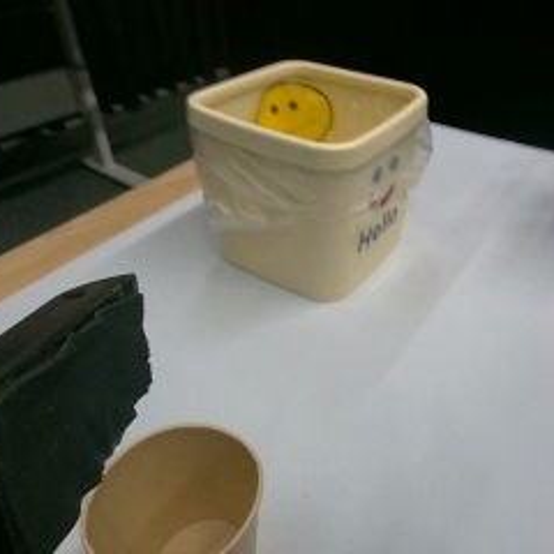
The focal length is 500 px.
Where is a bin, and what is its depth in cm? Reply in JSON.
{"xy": [310, 197], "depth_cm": 37.1}
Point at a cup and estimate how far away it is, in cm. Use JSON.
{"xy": [171, 495], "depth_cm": 26.0}
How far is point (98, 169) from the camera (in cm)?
200.7
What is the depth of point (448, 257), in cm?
49.5
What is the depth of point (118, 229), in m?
0.558
